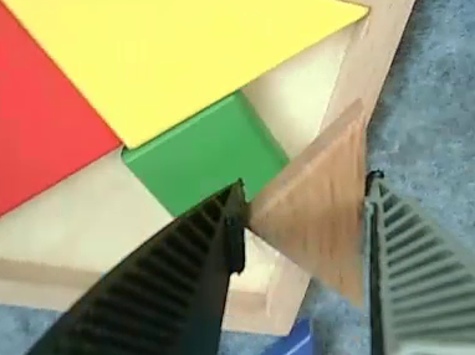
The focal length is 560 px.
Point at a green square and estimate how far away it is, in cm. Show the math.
Pixel: (208, 152)
Opposite edges: (150, 193), (270, 132)
Span in the image = √((270 - 150)² + (193 - 132)²) = 135 px
Real span ≈ 3.6 cm
Depth = focal length × real span / span in the image = 560 × 3.6 / 135 = 14.9 cm
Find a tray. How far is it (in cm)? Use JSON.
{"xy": [384, 31], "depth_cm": 13.4}
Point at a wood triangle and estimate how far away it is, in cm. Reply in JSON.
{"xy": [321, 224], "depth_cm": 12.1}
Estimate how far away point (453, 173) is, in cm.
16.6
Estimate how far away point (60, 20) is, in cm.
12.6
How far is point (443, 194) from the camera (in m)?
0.170
